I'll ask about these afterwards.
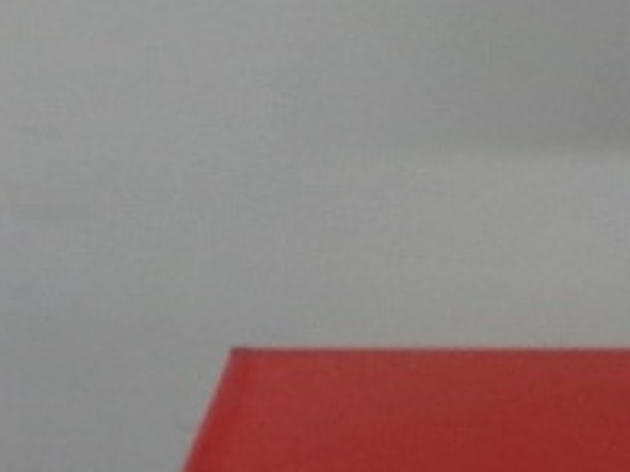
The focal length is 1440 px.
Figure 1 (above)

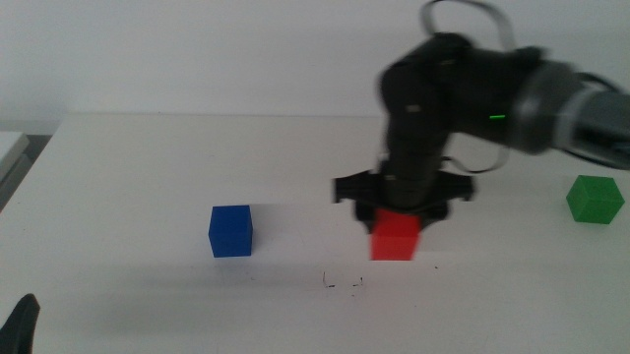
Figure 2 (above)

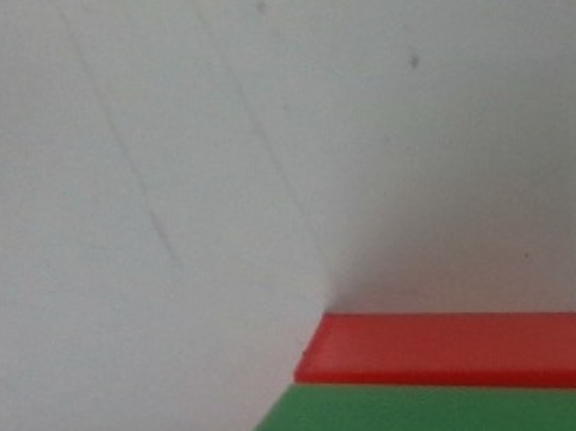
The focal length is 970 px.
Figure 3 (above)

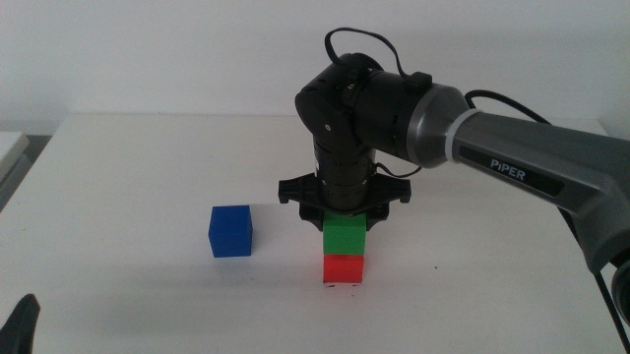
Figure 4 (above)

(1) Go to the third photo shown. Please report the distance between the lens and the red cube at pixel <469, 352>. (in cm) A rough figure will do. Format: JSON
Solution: {"answer_cm": 16}
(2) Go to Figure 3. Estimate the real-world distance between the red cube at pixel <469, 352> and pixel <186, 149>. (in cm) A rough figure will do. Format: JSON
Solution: {"answer_cm": 6}
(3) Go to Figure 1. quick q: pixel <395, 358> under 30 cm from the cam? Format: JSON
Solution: {"answer": true}
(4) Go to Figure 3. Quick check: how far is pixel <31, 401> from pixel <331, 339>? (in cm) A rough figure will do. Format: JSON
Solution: {"answer_cm": 6}
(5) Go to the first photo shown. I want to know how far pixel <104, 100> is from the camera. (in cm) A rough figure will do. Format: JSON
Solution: {"answer_cm": 21}
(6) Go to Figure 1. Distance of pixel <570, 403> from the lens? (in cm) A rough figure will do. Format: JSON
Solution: {"answer_cm": 14}
